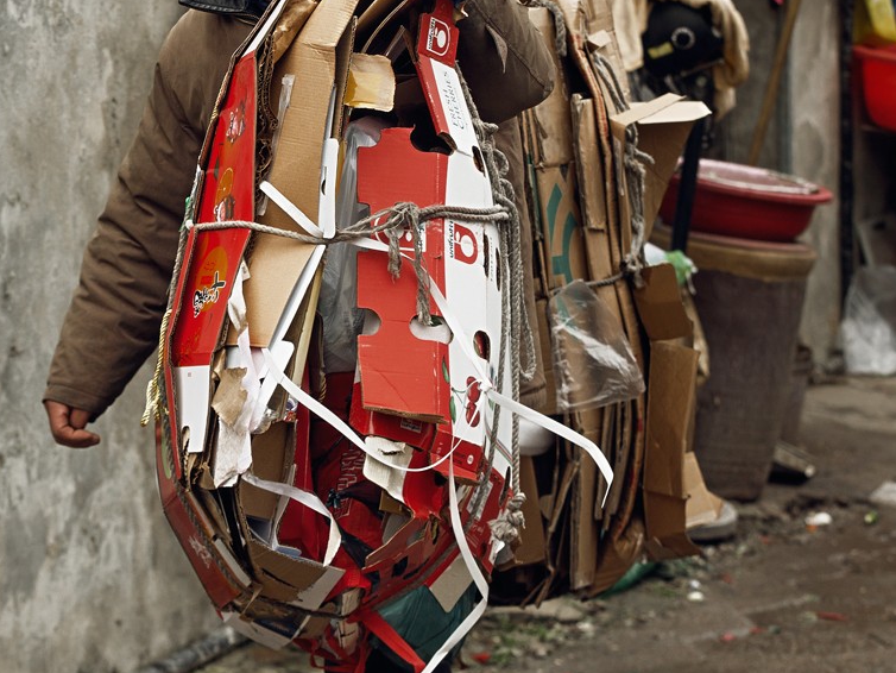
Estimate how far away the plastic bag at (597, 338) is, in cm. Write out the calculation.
Endpoints: (580, 279), (580, 411)
True span: about 23.6 cm
Span in the image = 411 - 279 = 132 px
Focal length: about 1850 px
Distance = focal length * true span / span in the image = 1850 * 23.6 / 132 = 330.8 cm
